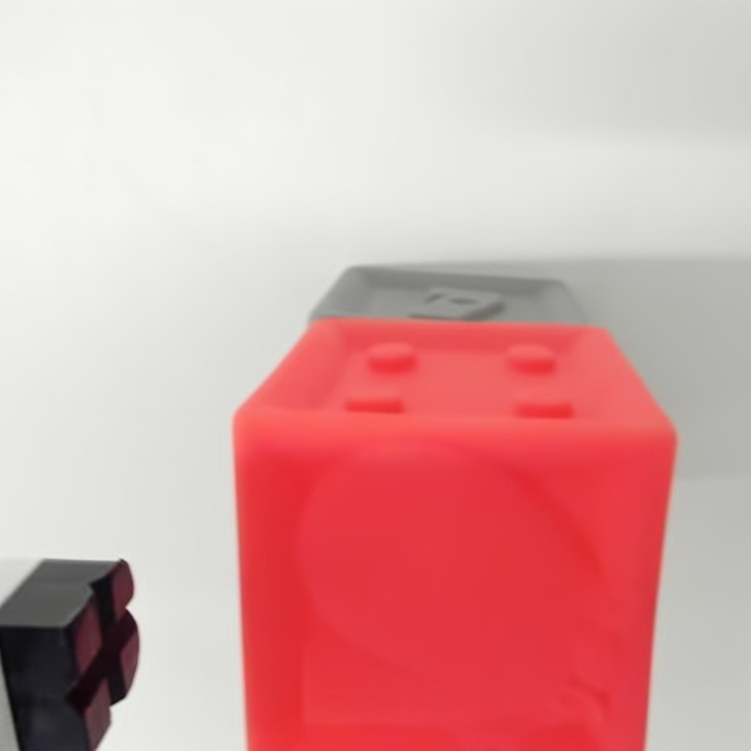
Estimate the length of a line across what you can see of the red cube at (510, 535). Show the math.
Actual span ≈ 5.3 cm
Endpoints: (240, 535), (662, 535)
Span in the image = 662 - 240 = 422 px
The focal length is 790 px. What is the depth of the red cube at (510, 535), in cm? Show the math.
Distance = focal length * actual span / span in the image = 790 * 5.3 / 422 = 9.9 cm
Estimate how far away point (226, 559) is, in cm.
21.7
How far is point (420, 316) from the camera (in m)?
0.156
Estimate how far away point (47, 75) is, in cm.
18.2
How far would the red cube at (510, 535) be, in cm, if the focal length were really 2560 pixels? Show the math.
Distance = focal length * actual span / span in the image = 2560 * 5.3 / 422 = 32.2 cm
